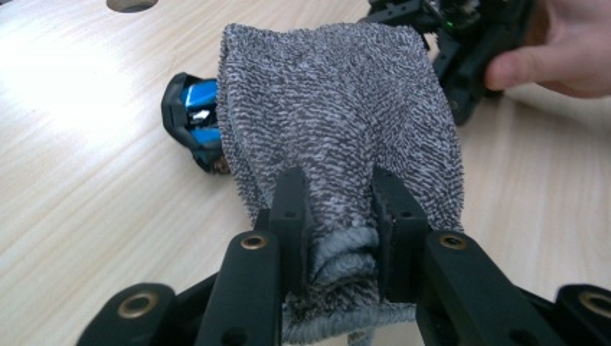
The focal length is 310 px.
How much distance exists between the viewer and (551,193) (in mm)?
219

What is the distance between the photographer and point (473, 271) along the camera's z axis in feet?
0.201

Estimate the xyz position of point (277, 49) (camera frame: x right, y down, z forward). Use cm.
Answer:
(-1.3, -5.5, 13.8)

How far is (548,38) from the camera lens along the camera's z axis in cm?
19.3

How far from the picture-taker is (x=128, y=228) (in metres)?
0.182

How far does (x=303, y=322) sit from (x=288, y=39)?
0.391 feet

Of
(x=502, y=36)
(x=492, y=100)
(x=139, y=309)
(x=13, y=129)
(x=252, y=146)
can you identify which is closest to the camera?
(x=139, y=309)

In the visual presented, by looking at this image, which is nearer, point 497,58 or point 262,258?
point 262,258

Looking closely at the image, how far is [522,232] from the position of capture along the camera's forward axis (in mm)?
199

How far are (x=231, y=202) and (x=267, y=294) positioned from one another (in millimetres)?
145

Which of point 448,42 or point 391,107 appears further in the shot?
point 448,42

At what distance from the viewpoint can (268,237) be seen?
0.239 ft

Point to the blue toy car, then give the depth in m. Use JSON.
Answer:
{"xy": [195, 118], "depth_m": 0.196}

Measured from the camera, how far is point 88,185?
0.196 meters

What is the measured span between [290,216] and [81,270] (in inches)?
6.00

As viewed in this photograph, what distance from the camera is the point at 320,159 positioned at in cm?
9.7

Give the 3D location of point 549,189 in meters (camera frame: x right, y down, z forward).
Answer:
(0.174, 0.011, 0.221)

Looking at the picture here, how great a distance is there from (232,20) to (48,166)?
8.06 inches

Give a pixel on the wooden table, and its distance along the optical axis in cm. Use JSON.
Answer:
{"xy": [78, 189], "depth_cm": 19.4}
